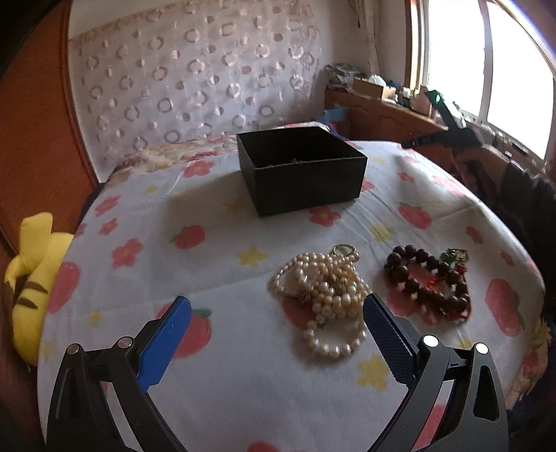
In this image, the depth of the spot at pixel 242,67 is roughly 1465 millimeters.
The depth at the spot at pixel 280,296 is 159 millimeters.
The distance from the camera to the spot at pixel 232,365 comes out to 119 millimeters.
